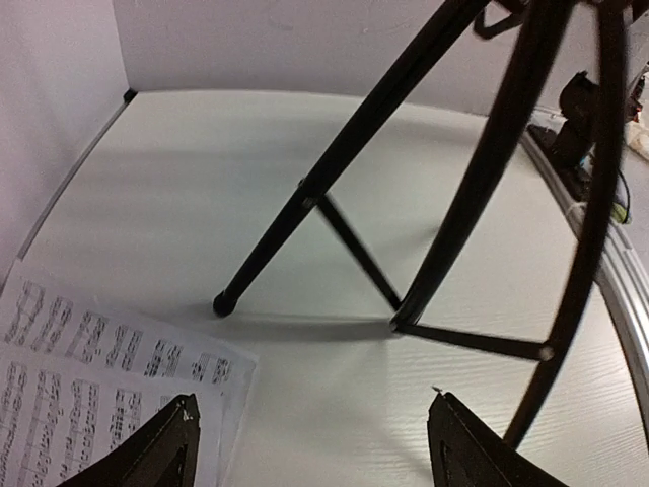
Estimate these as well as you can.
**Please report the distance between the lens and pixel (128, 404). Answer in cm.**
23.0 cm

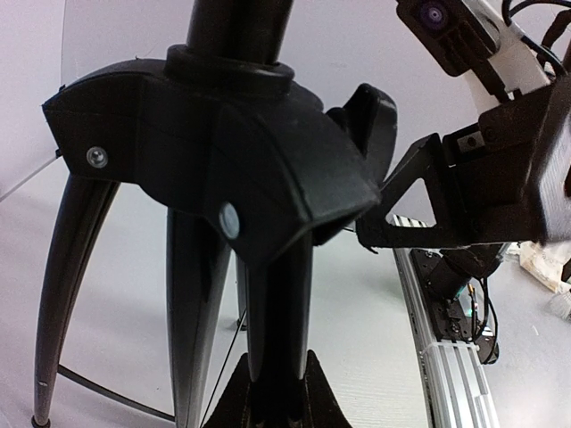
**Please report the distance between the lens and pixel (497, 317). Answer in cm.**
43.3 cm

